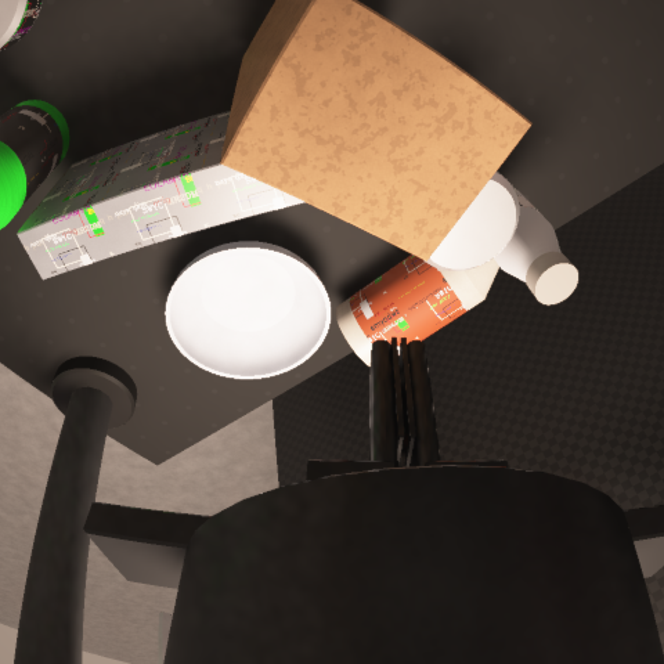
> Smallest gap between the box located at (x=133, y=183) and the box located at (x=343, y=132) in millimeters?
11
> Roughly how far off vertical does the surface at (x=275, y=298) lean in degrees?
90
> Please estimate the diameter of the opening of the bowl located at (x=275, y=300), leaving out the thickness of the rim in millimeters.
126
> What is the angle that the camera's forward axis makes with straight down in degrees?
41
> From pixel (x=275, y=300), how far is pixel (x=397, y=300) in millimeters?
109
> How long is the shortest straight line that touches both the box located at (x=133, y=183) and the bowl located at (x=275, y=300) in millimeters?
56
